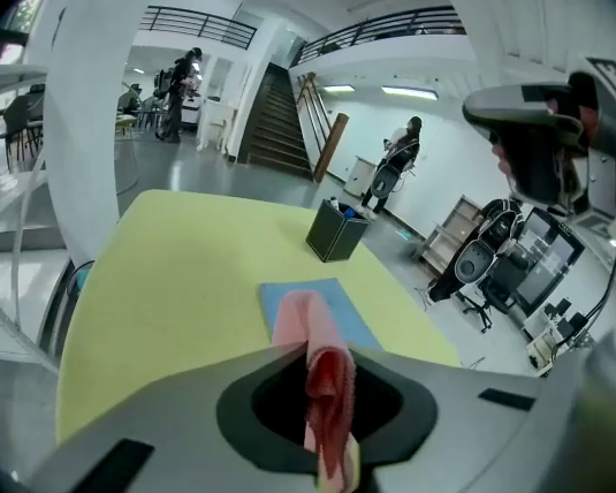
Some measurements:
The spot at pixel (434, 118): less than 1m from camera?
No.
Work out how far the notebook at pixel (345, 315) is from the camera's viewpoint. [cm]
Approximately 26.7cm.
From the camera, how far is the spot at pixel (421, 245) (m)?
Approximately 2.439m.
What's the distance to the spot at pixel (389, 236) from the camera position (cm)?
Approximately 219.0cm.
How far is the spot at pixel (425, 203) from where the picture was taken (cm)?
Approximately 260.4cm.
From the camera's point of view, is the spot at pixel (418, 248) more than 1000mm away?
Yes.
